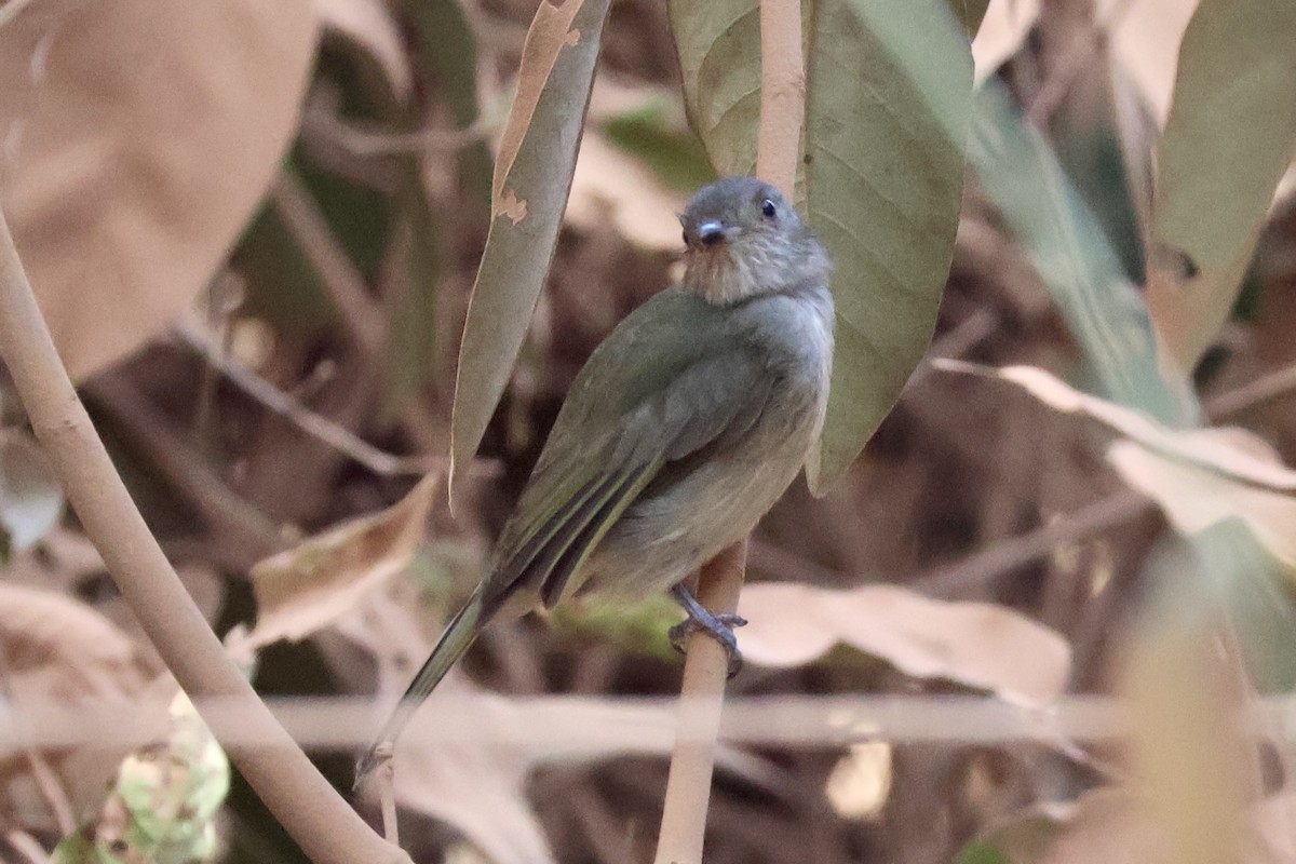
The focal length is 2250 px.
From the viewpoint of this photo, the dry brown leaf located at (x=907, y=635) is 16.6 inches away.
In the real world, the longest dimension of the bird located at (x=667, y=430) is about 5.2 inches.
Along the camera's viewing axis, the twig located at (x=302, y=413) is 21.2 inches out.
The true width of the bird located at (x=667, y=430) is 1.7 inches.
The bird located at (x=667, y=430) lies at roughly 16.5 inches from the camera.
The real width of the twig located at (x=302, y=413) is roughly 0.2 inches.
